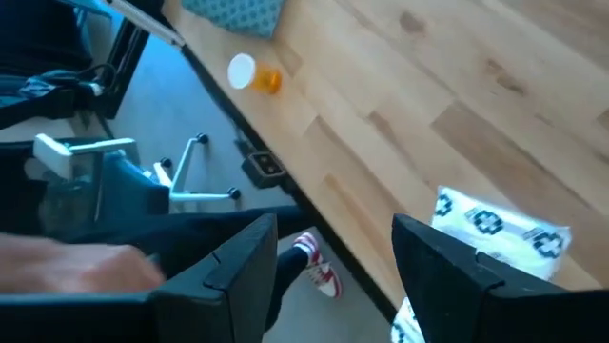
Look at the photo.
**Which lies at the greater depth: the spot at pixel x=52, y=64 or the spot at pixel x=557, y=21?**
The spot at pixel x=52, y=64

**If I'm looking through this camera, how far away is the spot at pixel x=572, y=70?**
280mm

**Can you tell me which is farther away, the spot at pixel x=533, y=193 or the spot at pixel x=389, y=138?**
The spot at pixel x=389, y=138

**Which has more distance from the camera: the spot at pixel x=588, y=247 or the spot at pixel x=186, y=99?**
The spot at pixel x=186, y=99

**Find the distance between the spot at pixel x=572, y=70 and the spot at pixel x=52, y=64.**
3254mm

